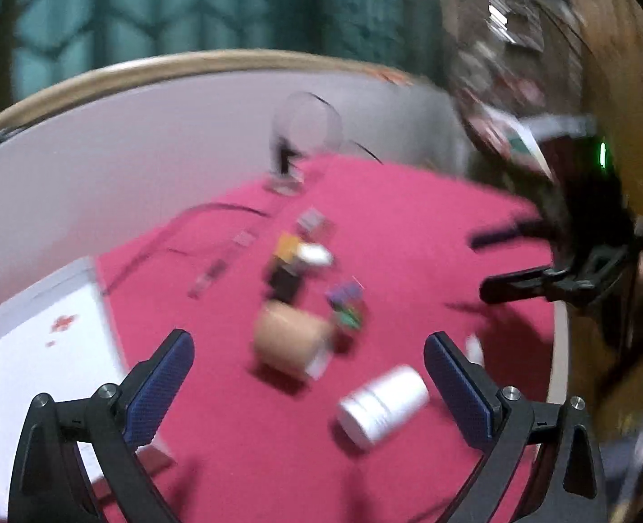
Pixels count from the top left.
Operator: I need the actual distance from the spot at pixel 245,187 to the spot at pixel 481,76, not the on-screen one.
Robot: 1431 millimeters
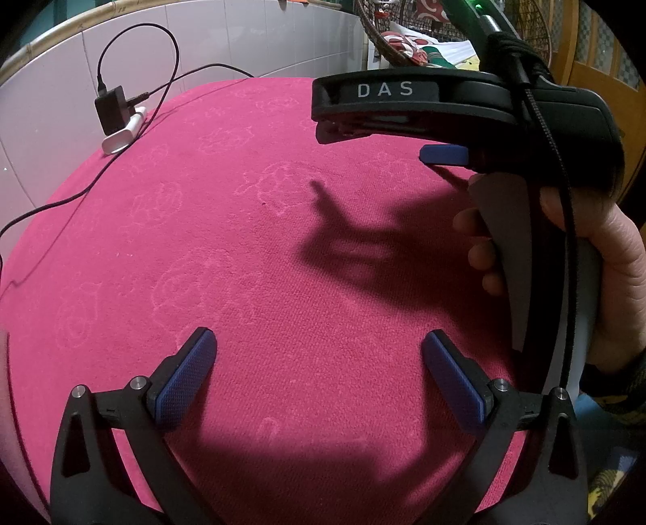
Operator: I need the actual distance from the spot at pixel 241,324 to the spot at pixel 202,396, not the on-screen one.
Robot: 43 millimeters
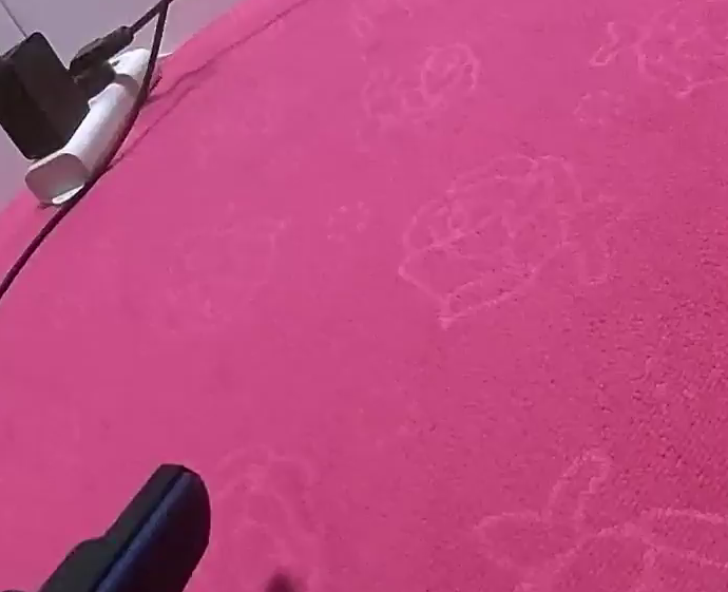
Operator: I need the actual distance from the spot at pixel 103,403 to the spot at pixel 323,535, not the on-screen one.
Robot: 118 millimeters
